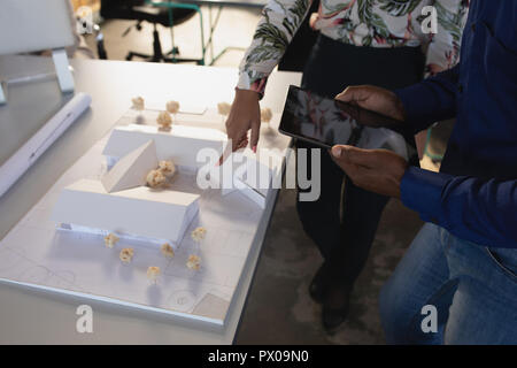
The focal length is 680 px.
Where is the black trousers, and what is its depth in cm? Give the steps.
Position in the image: (339, 196)
Opposite edges: (334, 281), (362, 48)
Span in the image = sqrt((362 - 334)^2 + (281 - 48)^2) = 235 px
Real span ≈ 78.0 cm
Depth = focal length * real span / span in the image = 680 * 78.0 / 235 = 225.7 cm
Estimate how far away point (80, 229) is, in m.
1.65
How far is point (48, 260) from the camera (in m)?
1.58
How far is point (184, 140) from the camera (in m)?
1.87
